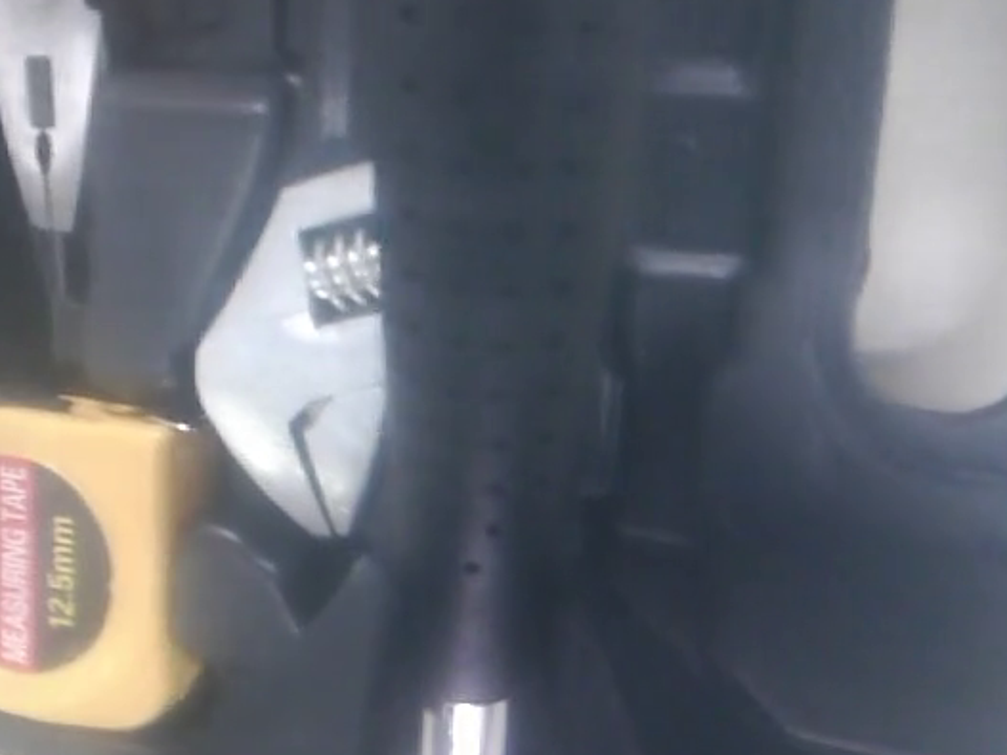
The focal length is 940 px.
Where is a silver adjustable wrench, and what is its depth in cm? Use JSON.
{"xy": [285, 385], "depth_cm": 14.9}
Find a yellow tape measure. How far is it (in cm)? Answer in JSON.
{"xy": [37, 559], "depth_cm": 16.6}
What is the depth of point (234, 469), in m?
0.162
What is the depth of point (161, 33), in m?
0.150
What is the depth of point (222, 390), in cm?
15.2
